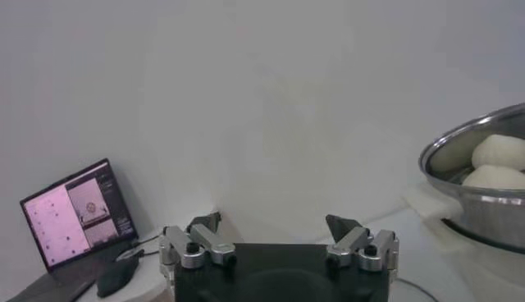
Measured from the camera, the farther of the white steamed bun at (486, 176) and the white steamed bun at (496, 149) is the white steamed bun at (496, 149).
